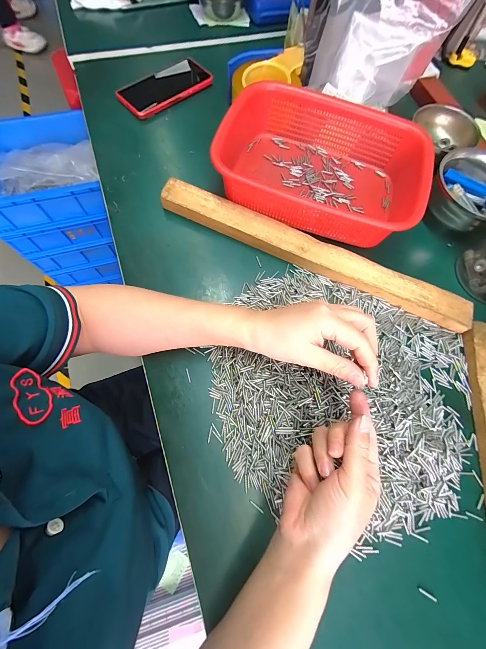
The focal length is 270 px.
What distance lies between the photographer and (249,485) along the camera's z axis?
28.6 cm

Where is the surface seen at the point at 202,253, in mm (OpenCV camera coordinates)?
(-59, -103, 388)

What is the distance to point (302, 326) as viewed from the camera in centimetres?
23.5

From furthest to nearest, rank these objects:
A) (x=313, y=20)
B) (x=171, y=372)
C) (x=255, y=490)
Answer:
1. (x=313, y=20)
2. (x=171, y=372)
3. (x=255, y=490)

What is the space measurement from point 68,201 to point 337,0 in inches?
27.72

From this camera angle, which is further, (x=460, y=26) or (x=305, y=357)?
(x=460, y=26)

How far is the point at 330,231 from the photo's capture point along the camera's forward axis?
0.385 m

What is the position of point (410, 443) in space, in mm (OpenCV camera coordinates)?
(183, 129, 291)

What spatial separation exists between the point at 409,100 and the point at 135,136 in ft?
1.757

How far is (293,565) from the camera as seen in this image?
20.6 centimetres

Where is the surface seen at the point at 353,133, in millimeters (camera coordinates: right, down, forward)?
(172, -299, 419)

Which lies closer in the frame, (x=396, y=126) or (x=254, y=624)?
(x=254, y=624)

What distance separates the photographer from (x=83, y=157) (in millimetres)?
753

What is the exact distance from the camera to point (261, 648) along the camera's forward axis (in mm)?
195

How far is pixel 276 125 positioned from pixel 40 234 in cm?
73.6

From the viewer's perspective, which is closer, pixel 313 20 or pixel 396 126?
pixel 396 126

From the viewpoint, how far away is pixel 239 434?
0.980ft

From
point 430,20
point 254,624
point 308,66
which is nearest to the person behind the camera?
point 254,624

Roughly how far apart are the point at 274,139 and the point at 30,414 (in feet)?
1.659

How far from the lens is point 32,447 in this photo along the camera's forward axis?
0.690 feet

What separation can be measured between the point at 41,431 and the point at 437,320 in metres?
0.453

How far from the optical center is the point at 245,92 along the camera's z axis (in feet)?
1.275

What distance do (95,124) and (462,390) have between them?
68.2cm
